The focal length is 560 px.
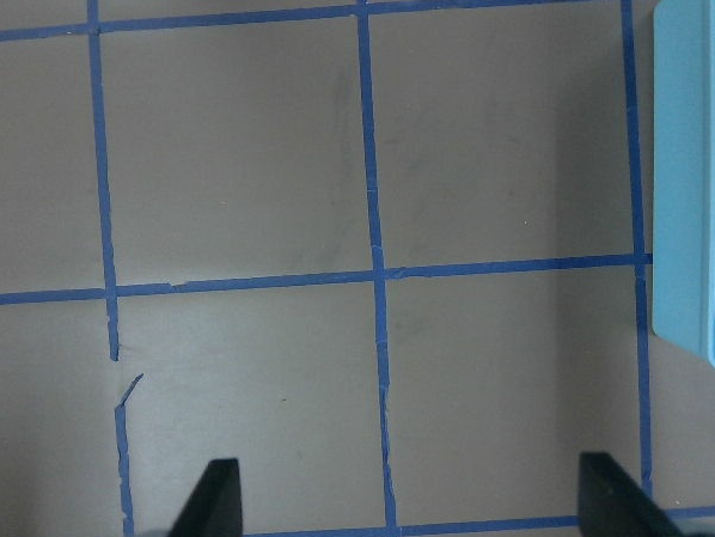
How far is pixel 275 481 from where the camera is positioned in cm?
52.1

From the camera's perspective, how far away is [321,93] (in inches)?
19.84

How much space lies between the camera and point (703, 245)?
0.412 m

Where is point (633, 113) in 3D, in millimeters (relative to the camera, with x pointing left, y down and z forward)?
(-249, -141, 498)

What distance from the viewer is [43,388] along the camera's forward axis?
52.2 cm

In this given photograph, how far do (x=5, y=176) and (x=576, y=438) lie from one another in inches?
22.83

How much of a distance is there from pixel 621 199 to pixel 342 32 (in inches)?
11.57

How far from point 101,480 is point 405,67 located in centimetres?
47.6

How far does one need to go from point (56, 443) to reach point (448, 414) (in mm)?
368

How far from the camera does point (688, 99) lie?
434 millimetres

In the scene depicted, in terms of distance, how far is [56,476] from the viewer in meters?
0.526

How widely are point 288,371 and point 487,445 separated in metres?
0.196

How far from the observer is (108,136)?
1.672 feet

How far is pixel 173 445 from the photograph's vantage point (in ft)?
1.712

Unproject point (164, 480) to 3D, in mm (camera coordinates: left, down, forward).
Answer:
(181, 198, 524)

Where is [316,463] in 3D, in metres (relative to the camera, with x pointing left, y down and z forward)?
(0.038, 0.182, 0.519)

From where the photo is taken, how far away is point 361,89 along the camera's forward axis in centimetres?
50.3

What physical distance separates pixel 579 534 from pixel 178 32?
59.1 cm
